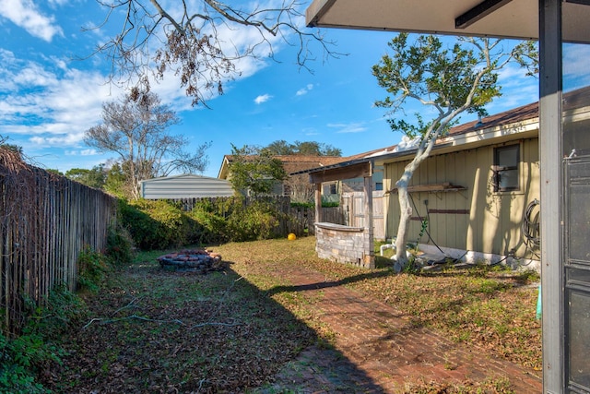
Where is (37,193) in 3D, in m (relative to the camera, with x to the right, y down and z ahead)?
(-2.61, -0.04, 3.50)

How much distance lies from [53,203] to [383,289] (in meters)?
4.95

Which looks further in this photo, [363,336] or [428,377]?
[363,336]

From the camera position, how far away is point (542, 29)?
1.96m

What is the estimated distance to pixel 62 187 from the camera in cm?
440

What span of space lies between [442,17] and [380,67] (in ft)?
15.6

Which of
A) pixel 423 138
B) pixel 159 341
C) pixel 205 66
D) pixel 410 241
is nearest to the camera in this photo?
pixel 159 341

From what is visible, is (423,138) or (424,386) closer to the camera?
(424,386)

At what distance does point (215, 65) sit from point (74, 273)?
355 cm

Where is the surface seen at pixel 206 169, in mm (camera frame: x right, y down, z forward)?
(-6832, -2146, 26797)

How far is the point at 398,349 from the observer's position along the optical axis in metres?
3.56

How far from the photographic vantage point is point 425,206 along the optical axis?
9508mm

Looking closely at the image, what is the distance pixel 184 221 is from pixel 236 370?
9596 mm

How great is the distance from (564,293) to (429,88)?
241 inches

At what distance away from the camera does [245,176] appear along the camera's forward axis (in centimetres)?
1409

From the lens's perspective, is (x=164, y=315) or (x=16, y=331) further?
(x=164, y=315)

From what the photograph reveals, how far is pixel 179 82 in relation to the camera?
4375 mm

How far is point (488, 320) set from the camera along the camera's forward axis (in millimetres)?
4285

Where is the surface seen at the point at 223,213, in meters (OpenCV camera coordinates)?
(-2.74, 0.64, 13.23)

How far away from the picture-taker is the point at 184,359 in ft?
10.7

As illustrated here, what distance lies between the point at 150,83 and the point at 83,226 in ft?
9.27

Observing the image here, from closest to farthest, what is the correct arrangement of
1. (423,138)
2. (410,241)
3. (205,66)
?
(205,66)
(423,138)
(410,241)

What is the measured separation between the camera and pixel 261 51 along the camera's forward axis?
15.4 ft
